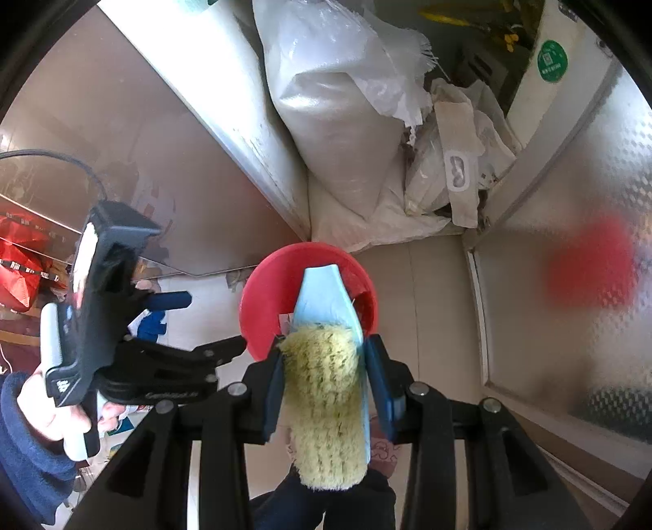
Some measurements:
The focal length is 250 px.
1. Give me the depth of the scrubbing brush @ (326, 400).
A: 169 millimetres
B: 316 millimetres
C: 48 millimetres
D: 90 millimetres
D
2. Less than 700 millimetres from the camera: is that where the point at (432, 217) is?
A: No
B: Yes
B
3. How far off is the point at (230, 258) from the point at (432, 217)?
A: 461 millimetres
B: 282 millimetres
A
